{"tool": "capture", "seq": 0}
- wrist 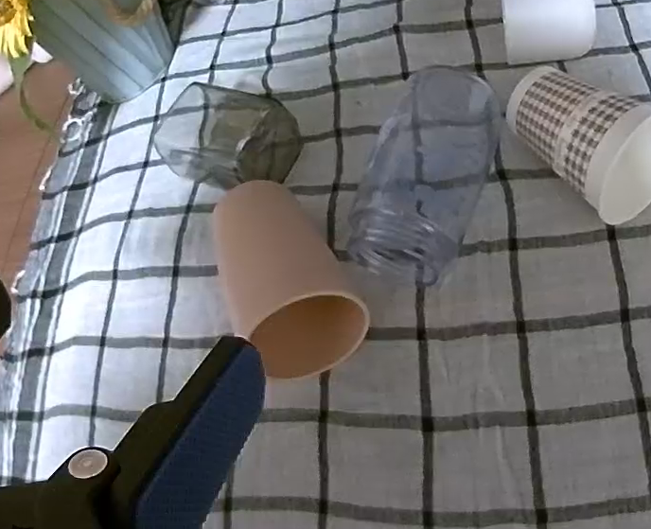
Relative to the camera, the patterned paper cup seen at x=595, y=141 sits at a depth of 0.28 m.
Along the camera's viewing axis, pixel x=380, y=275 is 0.36 m out.
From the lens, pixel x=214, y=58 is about 0.53 m away.
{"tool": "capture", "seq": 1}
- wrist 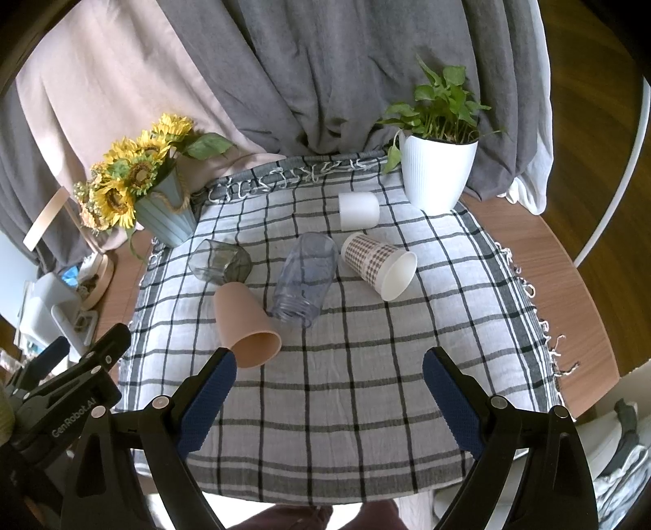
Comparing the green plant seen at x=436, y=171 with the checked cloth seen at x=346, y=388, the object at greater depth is the green plant.
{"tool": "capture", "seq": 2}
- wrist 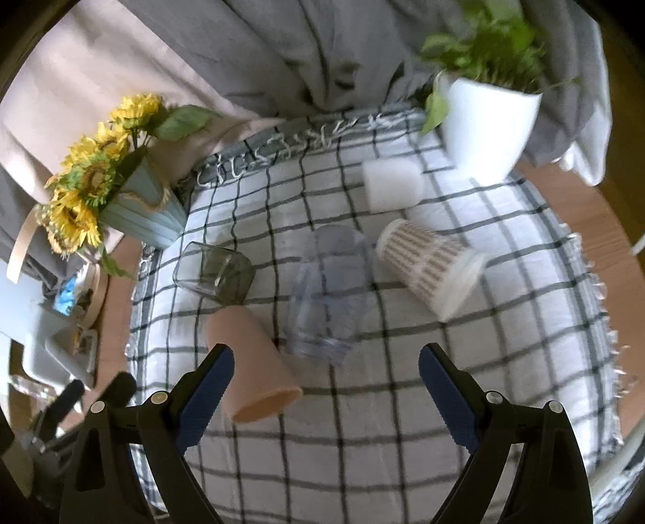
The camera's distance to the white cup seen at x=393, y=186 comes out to 0.26 m.
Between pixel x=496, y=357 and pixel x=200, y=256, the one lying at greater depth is pixel x=200, y=256.
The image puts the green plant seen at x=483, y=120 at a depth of 0.20 m.
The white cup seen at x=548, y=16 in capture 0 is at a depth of 0.35 m.
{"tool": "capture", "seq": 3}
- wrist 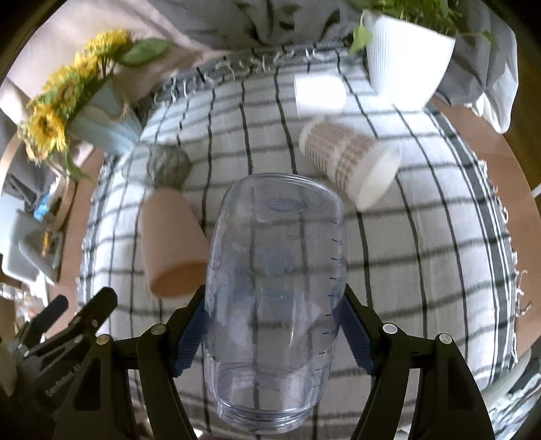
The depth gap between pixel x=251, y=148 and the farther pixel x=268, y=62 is 0.05 m.
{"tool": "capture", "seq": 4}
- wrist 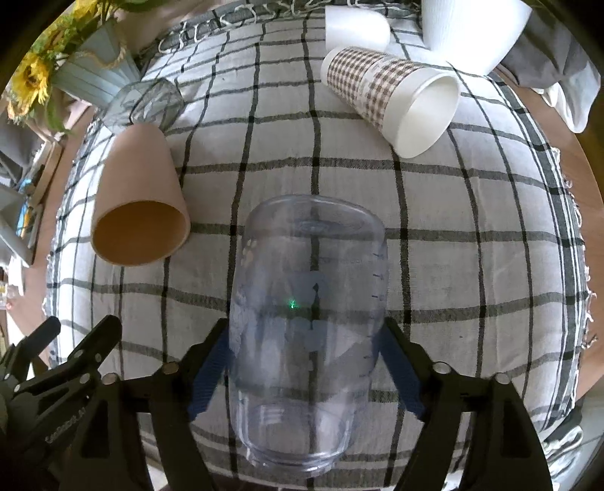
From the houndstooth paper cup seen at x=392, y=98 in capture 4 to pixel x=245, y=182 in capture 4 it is 0.12 m.
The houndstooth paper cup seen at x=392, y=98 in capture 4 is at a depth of 0.10 m.
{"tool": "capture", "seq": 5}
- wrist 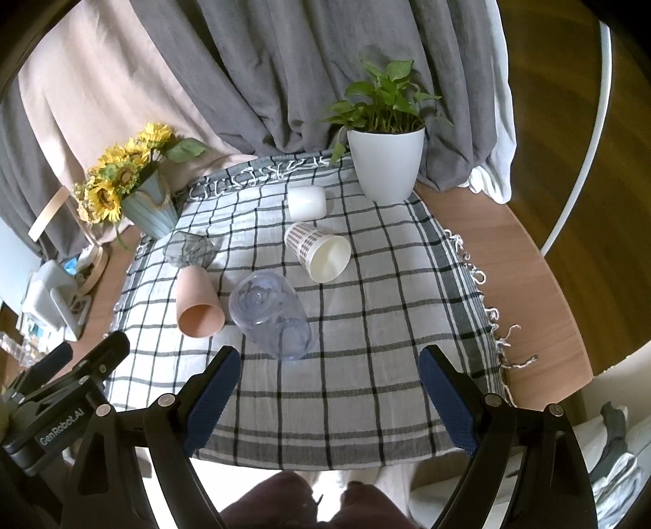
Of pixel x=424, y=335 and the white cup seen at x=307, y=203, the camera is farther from the white cup seen at x=307, y=203.
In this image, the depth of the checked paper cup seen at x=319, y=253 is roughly 0.34 m.
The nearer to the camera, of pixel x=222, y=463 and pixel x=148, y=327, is pixel x=222, y=463.
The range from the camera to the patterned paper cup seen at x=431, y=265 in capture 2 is 0.20 m.
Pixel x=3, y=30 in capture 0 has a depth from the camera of 0.39 m.
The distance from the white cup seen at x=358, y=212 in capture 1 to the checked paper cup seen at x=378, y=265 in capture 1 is 0.12 m.
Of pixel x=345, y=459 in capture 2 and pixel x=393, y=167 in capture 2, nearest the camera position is pixel x=345, y=459 in capture 2.
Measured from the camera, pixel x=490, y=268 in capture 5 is 0.35 m away.
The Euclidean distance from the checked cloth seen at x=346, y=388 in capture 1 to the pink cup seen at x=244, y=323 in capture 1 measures 0.15 m.
